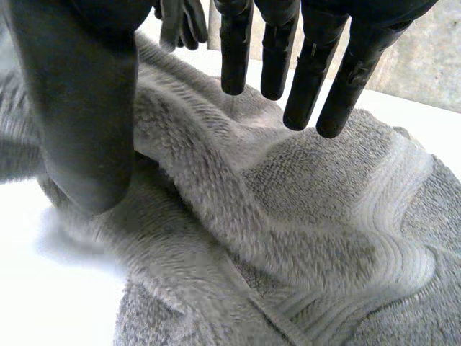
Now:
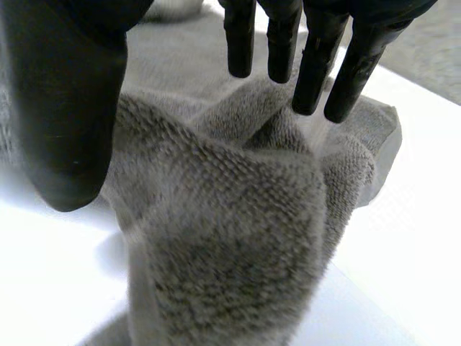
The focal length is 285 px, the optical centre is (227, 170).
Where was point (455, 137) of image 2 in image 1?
out of view
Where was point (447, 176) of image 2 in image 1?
out of view
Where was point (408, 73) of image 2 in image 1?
[438, 102]
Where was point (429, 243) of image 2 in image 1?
out of view
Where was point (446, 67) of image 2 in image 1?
out of view
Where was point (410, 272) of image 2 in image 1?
out of view
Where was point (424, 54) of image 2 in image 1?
[450, 83]
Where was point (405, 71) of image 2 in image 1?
[435, 101]
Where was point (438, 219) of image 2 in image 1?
out of view
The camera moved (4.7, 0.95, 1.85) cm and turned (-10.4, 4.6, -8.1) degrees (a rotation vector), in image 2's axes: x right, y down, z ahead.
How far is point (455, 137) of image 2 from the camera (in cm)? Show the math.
In image 1: out of view, so can't triangulate
Depth ≈ 43.1 cm
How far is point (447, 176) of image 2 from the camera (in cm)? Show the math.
In image 1: out of view, so can't triangulate
Depth ≈ 36.8 cm
